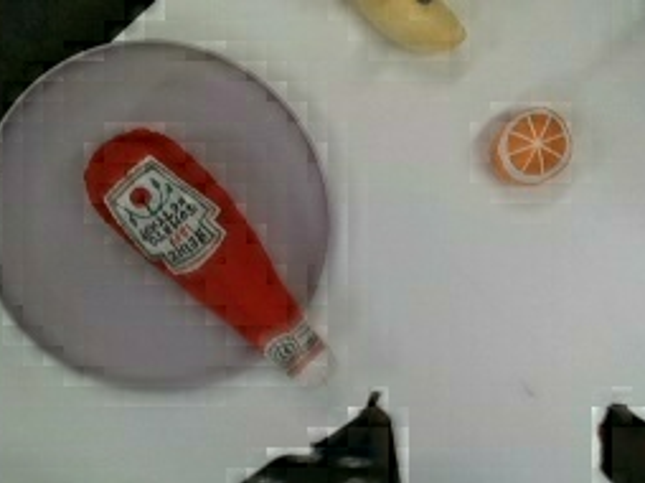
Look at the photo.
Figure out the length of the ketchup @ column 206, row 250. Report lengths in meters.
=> 0.204 meters
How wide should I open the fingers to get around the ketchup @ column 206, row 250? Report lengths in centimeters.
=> 5.8 centimeters
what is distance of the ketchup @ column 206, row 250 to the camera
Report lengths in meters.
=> 0.506 meters
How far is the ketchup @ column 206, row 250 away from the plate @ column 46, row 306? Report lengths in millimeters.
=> 133 millimeters
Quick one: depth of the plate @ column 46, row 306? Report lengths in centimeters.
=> 55.0 centimeters
